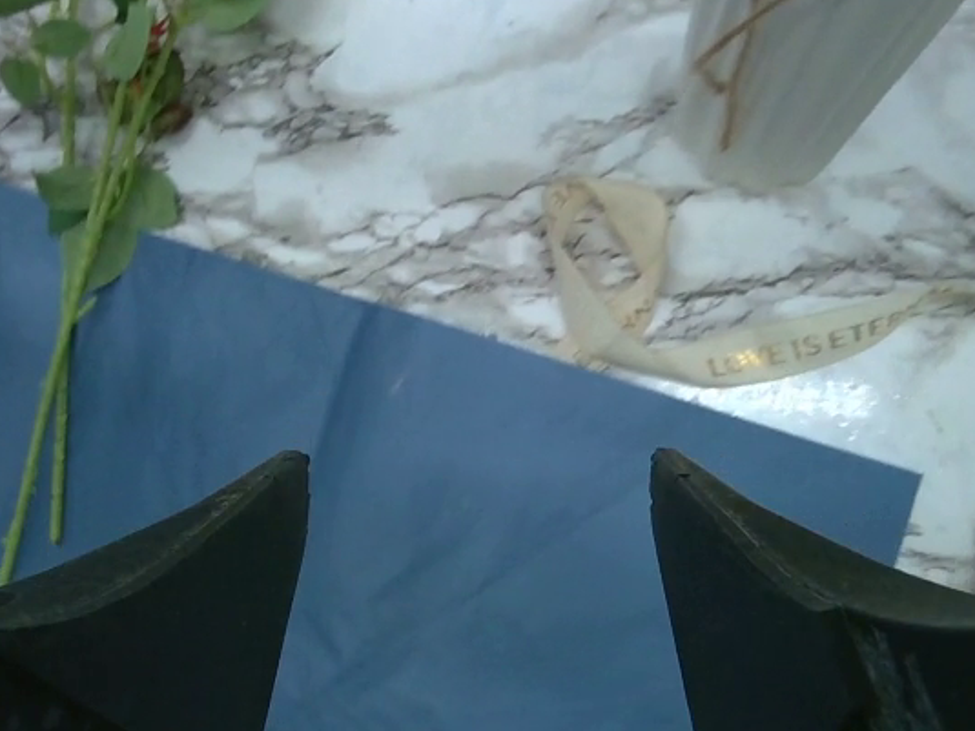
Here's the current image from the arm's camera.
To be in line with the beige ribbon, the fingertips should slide 5.5 centimetres right.
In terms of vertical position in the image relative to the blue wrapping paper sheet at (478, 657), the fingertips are further up.
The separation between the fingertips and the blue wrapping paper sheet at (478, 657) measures 21.1 centimetres.
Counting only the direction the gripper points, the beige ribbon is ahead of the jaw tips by 15.3 centimetres.
